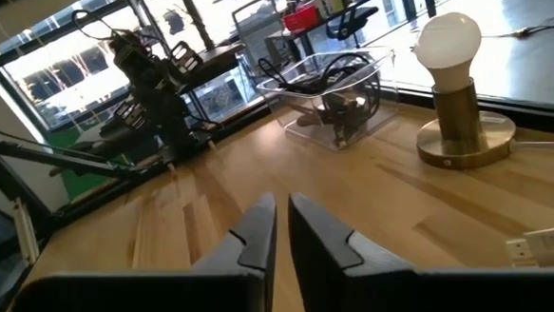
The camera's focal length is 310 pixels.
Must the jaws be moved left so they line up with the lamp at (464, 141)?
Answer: no
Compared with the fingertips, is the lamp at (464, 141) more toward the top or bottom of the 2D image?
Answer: top
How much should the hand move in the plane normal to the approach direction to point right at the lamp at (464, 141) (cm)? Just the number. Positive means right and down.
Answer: [21.9, 5.2]
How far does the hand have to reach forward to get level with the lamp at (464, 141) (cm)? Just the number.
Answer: 22.5
